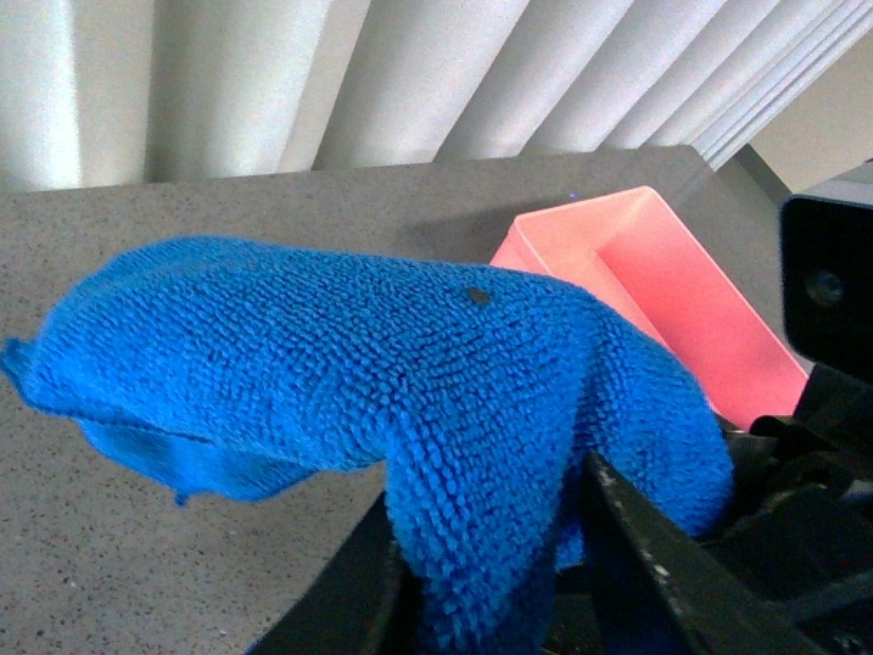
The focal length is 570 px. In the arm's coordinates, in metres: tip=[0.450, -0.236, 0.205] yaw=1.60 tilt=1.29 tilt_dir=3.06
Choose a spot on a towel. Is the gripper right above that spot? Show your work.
Towel: at (227, 367)
Spot straight below the gripper: (499, 473)
Gap right in the picture ~ -0.048 m
Gap up in the picture ~ 0.005 m
Picture right, in the arm's axes = (cos(yaw), sin(yaw)) = (cos(1.60), sin(1.60)) = (-0.029, 1.000)
Picture up, in the arm's axes = (-sin(yaw), cos(yaw)) = (-1.000, -0.029)
Move = gap right * picture right + gap up * picture up = -0.048 * (-0.029, 1.000) + 0.005 * (-1.000, -0.029) = (-0.004, -0.048) m
Target = tip + move = (0.450, -0.236) + (-0.004, -0.048) = (0.446, -0.284) m
Length of the move = sqrt((-0.004)**2 + (-0.048)**2) = 0.048 m
Lined up (within 0.02 m)? 0.048 >= 0.02, so no
